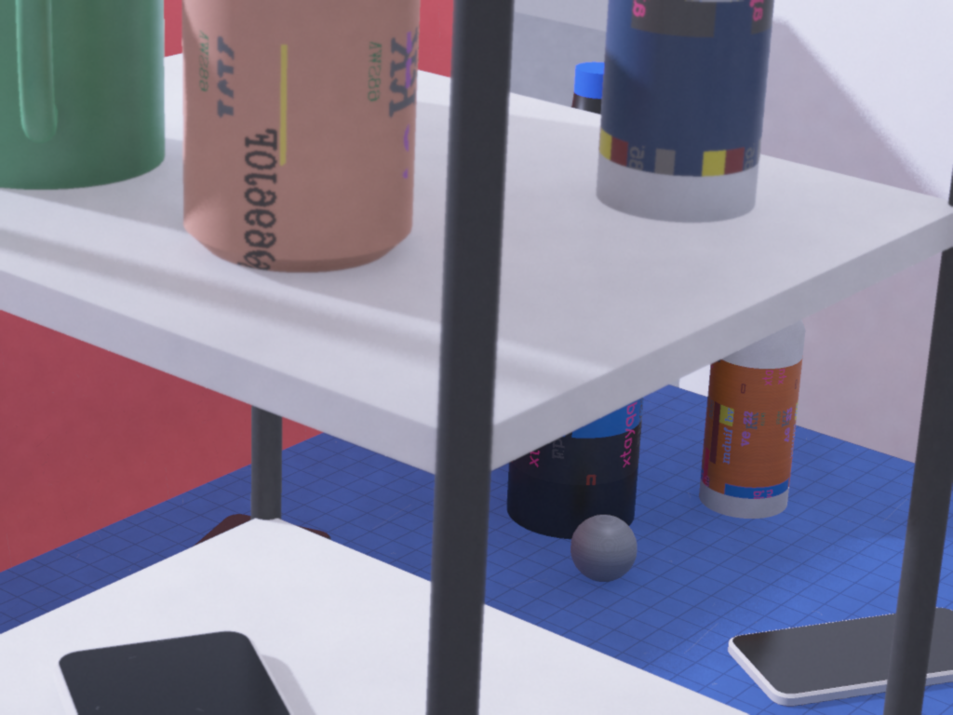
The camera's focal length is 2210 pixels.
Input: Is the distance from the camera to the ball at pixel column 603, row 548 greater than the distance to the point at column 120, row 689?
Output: Yes
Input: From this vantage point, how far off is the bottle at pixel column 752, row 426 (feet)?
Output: 4.9
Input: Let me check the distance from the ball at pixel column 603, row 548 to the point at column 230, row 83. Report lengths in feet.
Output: 2.7
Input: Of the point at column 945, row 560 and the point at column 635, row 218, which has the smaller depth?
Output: point at column 635, row 218
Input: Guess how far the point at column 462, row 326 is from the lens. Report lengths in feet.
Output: 1.7
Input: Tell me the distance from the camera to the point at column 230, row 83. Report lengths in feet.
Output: 2.0
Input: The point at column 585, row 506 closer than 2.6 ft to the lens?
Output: No
